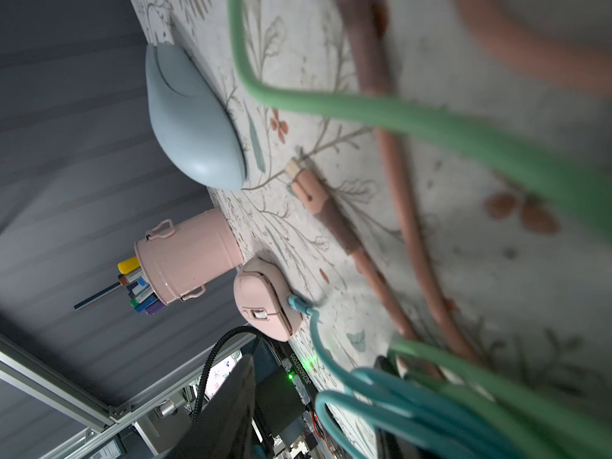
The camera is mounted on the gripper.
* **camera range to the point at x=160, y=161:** 42.4 cm
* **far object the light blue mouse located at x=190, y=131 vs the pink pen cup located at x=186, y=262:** the pink pen cup
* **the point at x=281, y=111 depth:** 9.2 cm
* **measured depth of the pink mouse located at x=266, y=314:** 20.3 cm
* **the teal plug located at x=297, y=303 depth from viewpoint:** 18.8 cm
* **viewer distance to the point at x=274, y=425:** 32.7 cm
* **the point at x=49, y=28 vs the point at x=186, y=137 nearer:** the point at x=186, y=137
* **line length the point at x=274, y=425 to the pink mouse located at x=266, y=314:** 20.8 cm
